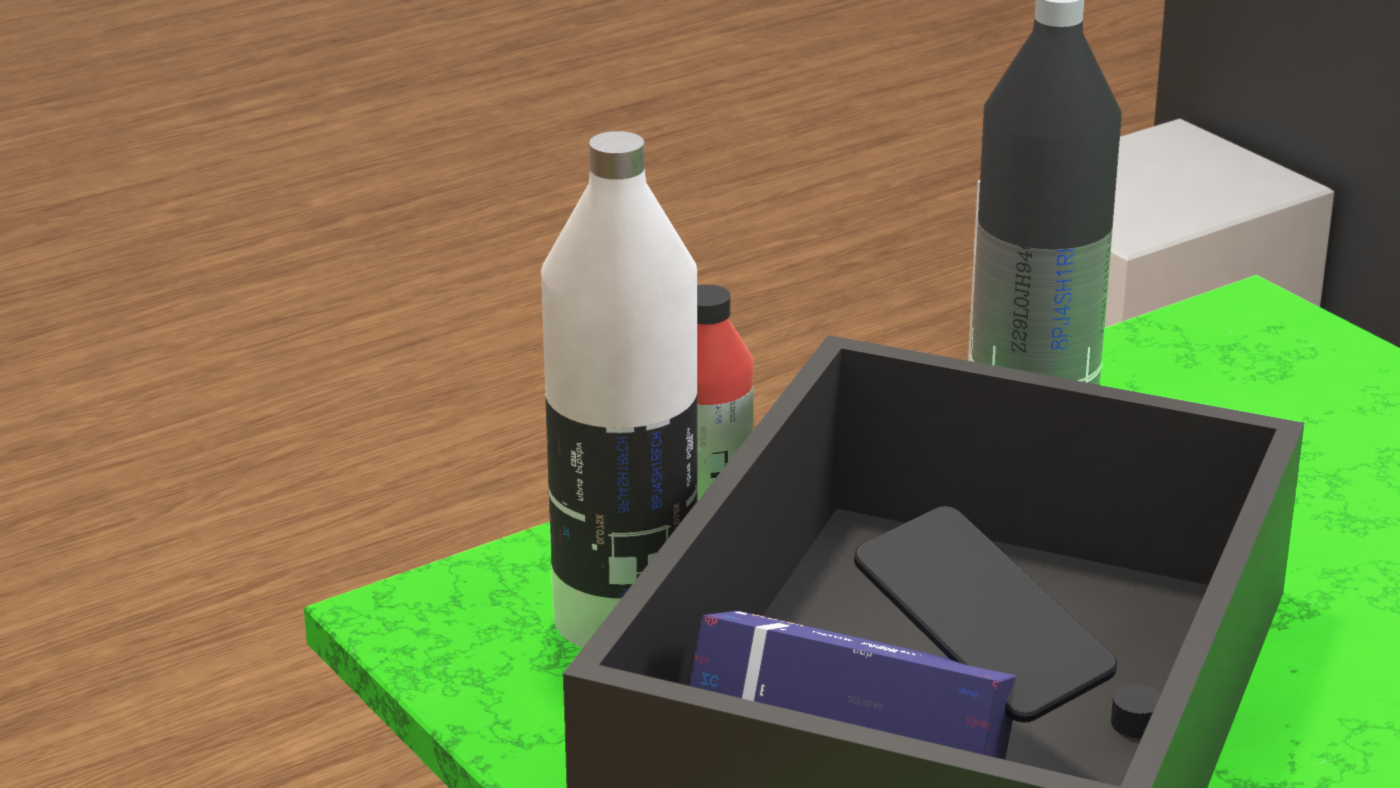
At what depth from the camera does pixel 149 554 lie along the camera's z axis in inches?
111.52

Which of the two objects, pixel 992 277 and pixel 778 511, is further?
pixel 992 277

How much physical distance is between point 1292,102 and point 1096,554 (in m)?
1.541

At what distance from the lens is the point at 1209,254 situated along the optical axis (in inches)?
116.47

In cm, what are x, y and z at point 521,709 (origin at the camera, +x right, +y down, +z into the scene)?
(-10.3, 18.1, 153.2)

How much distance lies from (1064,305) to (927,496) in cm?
15.8

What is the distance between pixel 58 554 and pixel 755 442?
1466 millimetres

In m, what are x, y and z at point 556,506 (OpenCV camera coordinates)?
(-0.084, 0.066, 1.556)

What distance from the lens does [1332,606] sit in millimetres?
1624

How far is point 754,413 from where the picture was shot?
309.8 cm

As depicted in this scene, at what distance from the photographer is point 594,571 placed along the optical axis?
1555 mm

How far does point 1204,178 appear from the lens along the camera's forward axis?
10.049ft

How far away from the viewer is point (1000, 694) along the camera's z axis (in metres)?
1.385

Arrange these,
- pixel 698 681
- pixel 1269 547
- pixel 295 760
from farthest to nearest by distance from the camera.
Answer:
1. pixel 295 760
2. pixel 1269 547
3. pixel 698 681

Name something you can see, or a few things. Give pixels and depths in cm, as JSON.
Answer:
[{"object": "phone", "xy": [985, 611], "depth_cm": 144.9}]

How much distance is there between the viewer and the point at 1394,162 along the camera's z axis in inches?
116.77

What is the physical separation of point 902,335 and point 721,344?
1.632 meters

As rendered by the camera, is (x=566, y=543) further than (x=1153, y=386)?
No
